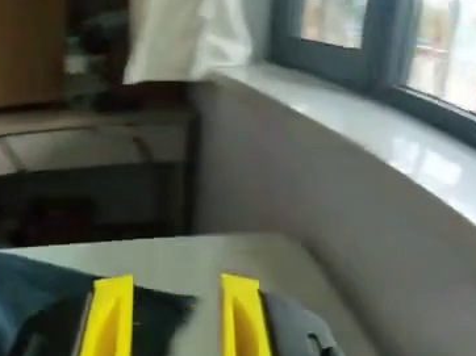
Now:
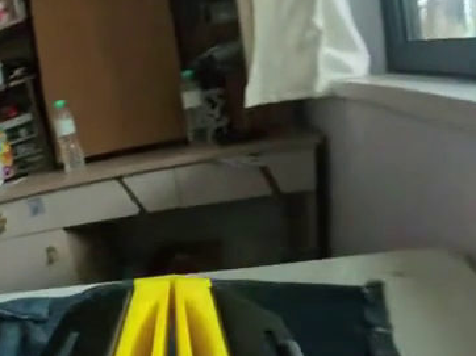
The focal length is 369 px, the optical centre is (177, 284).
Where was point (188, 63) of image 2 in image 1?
[75, 28]
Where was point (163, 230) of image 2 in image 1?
[36, 187]
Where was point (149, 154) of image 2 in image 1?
[28, 114]
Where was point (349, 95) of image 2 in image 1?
[222, 83]
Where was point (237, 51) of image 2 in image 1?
[124, 24]
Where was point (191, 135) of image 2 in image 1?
[70, 100]
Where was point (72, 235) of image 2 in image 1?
out of view
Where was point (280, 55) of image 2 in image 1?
[164, 39]
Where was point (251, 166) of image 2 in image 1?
[127, 135]
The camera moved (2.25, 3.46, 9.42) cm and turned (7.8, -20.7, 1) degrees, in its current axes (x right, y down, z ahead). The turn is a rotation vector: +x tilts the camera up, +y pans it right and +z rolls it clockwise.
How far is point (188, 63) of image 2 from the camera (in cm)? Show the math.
Match in image 1: (75, 28)
Lens distortion: too large to triangulate
Depth by eye ≈ 113.9 cm
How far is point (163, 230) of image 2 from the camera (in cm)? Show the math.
Match in image 1: (36, 187)
Lens distortion: too large to triangulate
Depth by eye ≈ 179.1 cm
